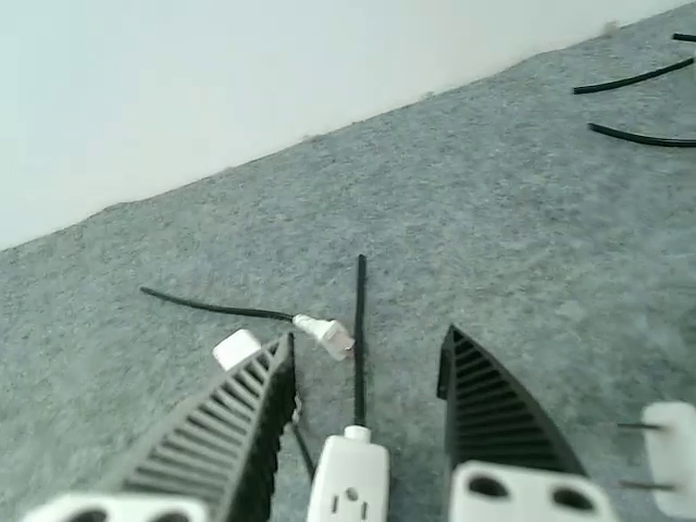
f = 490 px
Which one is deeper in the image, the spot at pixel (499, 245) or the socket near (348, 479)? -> spot at pixel (499, 245)
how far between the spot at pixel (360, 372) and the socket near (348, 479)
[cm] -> 6.8
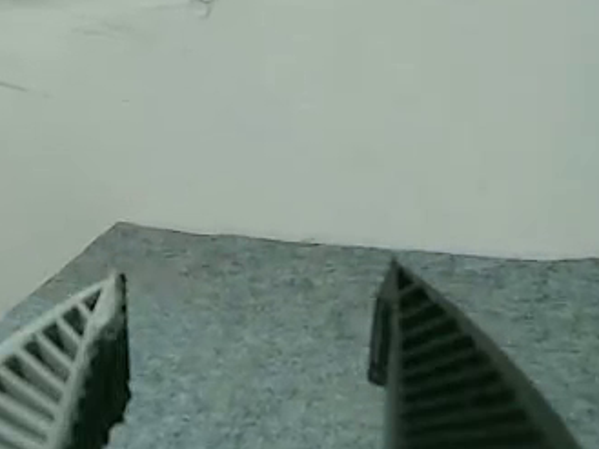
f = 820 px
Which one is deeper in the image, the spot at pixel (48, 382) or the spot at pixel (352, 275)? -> spot at pixel (352, 275)
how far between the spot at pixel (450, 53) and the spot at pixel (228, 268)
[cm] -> 21.7
